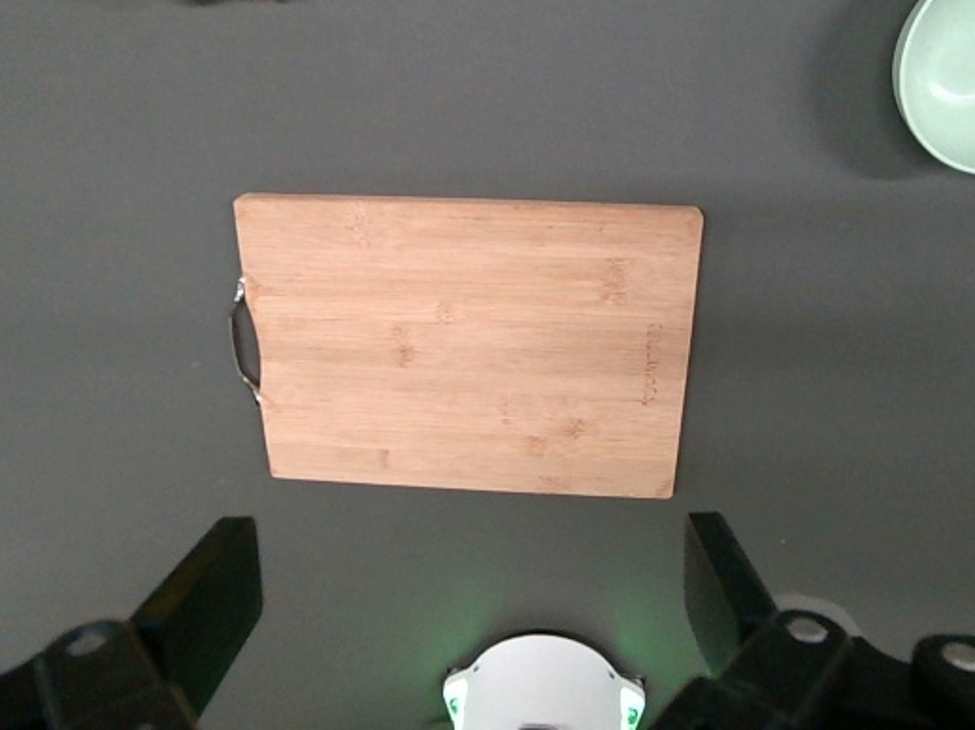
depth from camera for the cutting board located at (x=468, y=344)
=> 0.548 m
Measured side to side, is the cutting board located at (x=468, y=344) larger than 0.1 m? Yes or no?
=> yes
